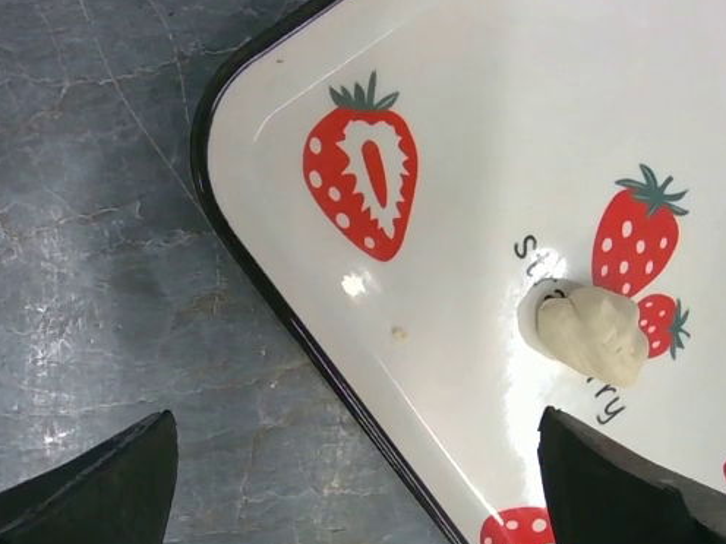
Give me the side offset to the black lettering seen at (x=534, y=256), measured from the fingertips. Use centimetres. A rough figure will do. Should be 8 cm to the right.
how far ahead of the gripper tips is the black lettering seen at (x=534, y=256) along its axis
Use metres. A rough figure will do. Something like 0.13 m.
